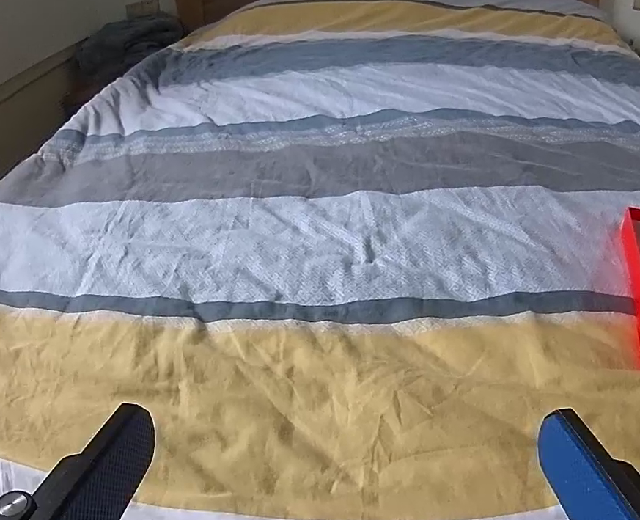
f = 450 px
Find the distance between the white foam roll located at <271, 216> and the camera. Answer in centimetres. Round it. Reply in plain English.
I don't see the white foam roll anywhere in the frame.
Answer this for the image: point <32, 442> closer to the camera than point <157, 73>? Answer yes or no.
yes
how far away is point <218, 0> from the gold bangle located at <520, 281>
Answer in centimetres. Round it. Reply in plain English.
No gold bangle in view, so I can't say.
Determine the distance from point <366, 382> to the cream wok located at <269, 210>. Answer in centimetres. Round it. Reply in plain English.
I don't see a cream wok.
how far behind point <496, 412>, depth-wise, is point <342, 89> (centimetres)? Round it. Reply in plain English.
Just about 56 cm.
